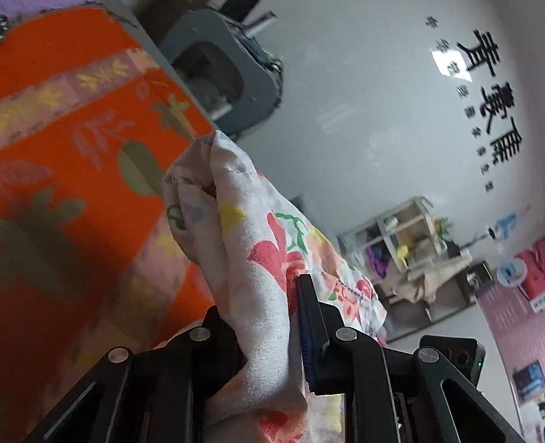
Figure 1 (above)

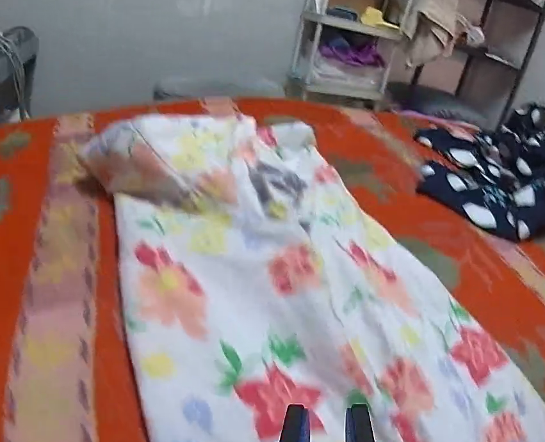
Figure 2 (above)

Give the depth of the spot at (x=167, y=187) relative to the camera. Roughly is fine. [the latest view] 34 cm
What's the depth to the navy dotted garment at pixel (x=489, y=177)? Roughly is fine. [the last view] 56 cm
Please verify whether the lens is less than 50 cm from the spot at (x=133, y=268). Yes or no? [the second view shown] yes
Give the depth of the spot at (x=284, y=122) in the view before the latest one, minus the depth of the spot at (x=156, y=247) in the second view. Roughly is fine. 92 cm
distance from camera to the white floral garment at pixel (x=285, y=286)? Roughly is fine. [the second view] 28 cm
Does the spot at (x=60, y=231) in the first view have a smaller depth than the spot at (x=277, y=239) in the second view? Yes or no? yes
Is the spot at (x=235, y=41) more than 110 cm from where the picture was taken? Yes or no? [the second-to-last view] no
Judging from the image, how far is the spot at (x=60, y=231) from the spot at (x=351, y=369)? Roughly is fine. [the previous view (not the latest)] 25 cm
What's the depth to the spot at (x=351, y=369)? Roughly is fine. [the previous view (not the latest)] 7 cm
